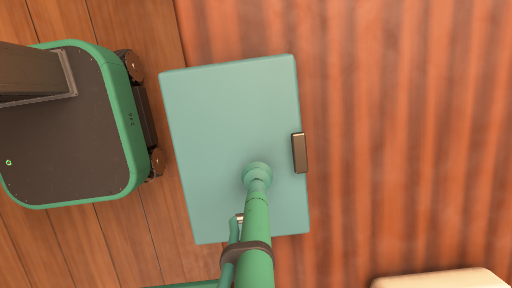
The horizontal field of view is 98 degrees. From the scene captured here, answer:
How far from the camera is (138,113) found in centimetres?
84.1

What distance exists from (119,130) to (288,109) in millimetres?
710

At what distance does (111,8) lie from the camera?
89.6cm

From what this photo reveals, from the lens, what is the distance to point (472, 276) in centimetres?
28.3

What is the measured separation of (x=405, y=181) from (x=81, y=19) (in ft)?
4.025

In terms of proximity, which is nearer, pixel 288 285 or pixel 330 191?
pixel 330 191

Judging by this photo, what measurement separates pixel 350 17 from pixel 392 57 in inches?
2.55

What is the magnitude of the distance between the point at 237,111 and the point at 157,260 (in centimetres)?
122.9

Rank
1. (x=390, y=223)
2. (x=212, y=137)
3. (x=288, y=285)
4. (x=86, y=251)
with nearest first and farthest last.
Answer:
(x=212, y=137), (x=390, y=223), (x=288, y=285), (x=86, y=251)

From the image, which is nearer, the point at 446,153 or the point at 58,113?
the point at 446,153

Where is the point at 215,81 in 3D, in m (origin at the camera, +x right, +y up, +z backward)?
(-0.040, 0.061, -0.219)

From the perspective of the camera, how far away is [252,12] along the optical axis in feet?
0.789

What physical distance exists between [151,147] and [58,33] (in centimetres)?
58.8

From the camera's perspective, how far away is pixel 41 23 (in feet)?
2.992

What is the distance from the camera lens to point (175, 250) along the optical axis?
1.140m

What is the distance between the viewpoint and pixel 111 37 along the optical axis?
3.018 feet

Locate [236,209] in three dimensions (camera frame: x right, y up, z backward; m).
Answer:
(-0.022, -0.073, -0.249)

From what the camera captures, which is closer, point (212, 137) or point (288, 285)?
point (212, 137)

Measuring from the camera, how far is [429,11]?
0.238 m

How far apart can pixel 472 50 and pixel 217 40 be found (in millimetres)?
282

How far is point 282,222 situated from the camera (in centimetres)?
25.2

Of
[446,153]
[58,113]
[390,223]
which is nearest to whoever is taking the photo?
[446,153]

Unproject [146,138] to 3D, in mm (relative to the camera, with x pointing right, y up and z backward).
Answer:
(-442, 22, -898)
